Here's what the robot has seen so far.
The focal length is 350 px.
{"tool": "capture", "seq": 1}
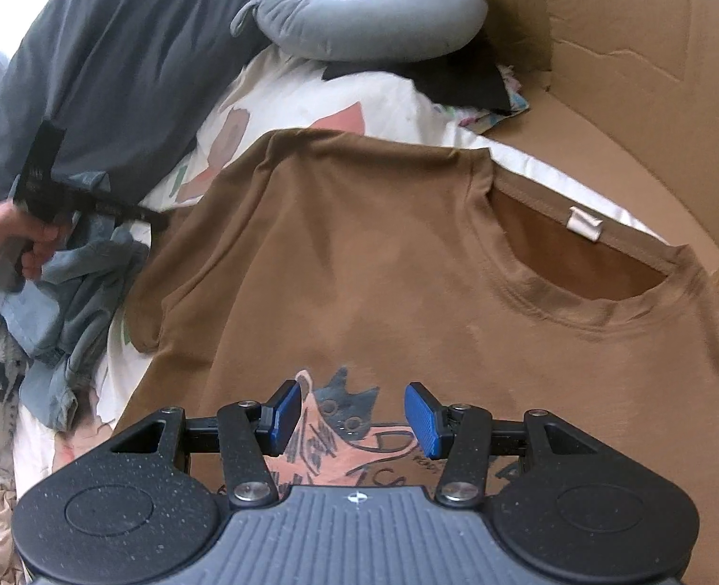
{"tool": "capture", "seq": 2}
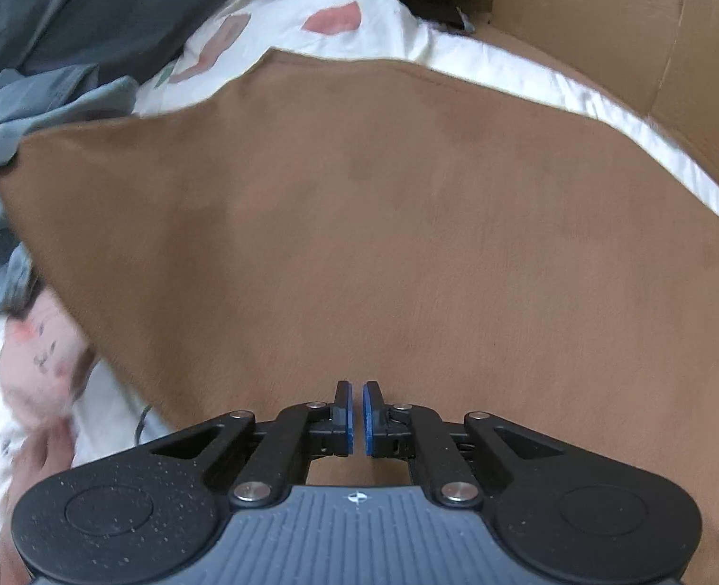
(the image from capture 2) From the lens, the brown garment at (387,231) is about 21.3 cm away.
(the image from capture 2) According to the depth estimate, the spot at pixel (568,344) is 16.6 cm from the camera.
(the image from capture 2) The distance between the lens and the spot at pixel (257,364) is 18.8 cm.
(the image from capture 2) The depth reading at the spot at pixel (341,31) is 32.8 cm.
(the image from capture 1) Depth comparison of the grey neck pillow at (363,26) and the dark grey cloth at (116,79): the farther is the dark grey cloth.
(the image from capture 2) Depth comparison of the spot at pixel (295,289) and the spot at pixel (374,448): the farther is the spot at pixel (295,289).
